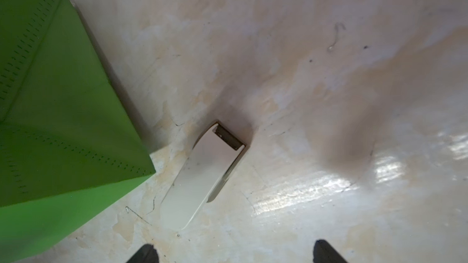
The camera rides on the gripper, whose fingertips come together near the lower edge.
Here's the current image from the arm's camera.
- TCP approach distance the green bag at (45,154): 4.1 cm
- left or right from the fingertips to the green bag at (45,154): Left
